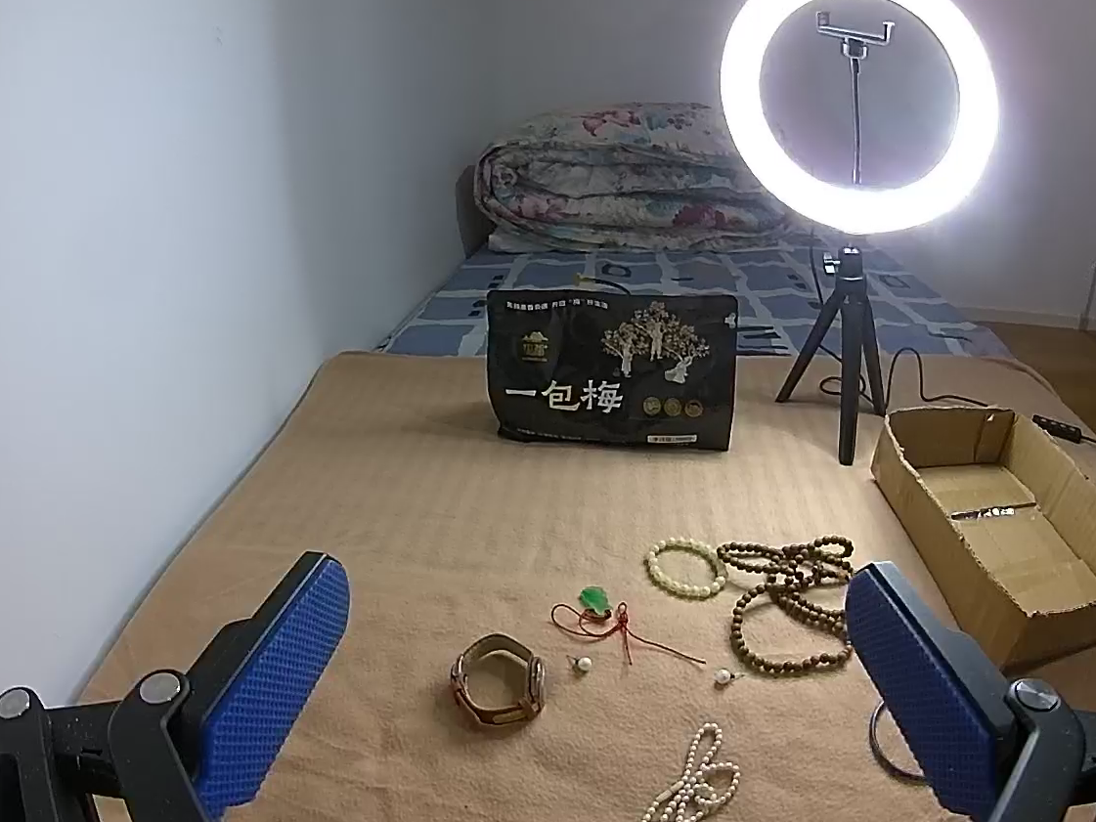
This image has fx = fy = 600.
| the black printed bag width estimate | 140 mm |
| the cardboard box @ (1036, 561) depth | 374 mm |
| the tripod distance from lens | 532 mm |
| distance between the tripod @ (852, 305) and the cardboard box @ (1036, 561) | 292 mm |
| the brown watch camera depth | 305 mm |
